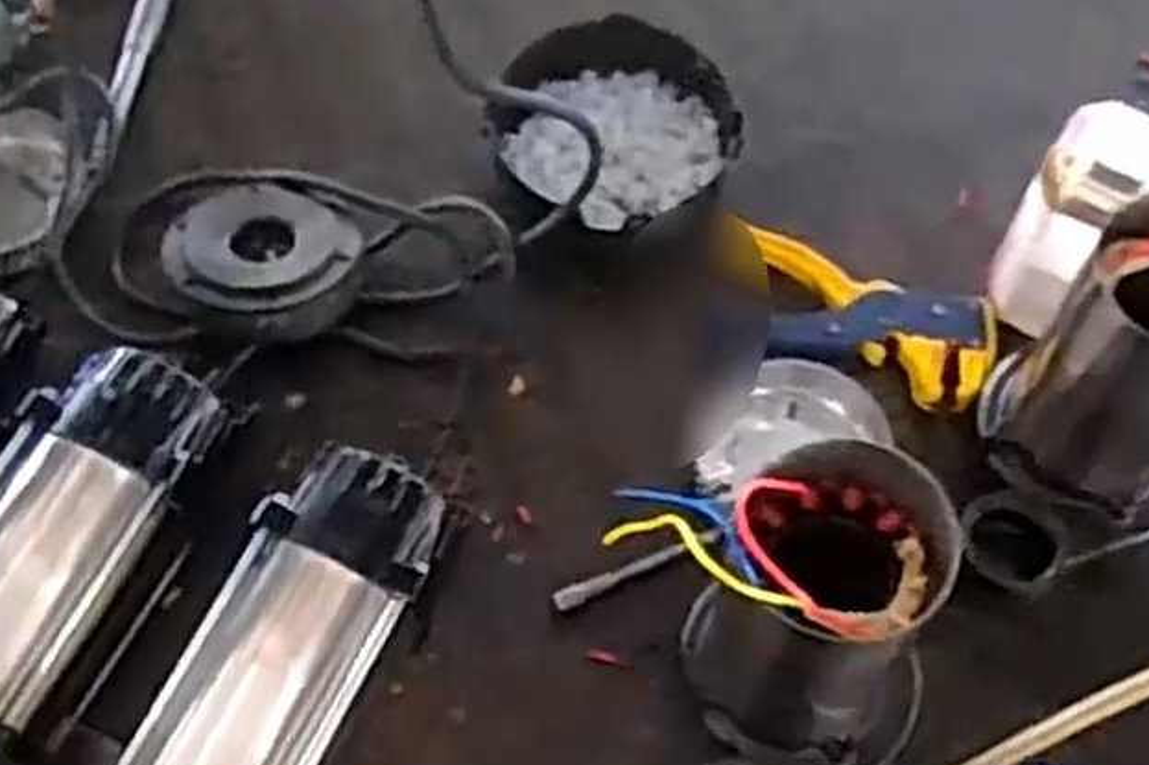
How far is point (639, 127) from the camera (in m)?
0.788
